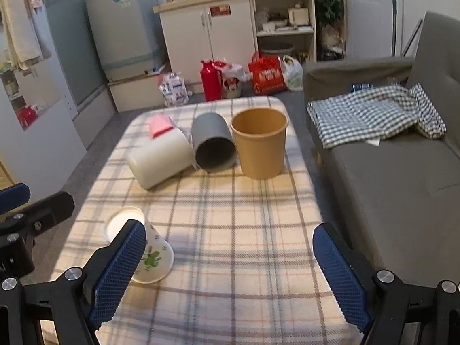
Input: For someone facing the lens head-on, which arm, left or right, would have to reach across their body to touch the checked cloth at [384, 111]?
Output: Right.
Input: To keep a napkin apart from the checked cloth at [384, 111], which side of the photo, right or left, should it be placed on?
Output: Left.
